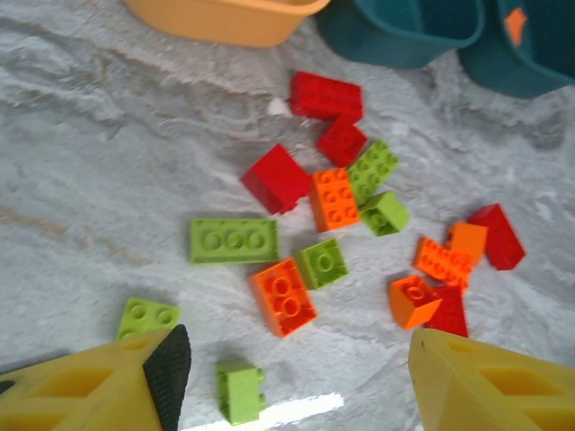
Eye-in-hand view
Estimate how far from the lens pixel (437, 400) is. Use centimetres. The camera is 7.6 cm from pixel (437, 400).
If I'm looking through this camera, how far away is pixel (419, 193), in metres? It's roughly 0.351 m from the lens.
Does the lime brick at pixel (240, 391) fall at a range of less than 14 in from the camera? yep
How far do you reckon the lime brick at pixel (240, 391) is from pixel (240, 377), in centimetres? I get 0.8 cm.
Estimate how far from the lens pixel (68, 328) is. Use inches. It's 8.3 in away.
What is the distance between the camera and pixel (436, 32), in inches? That's 14.6 in.
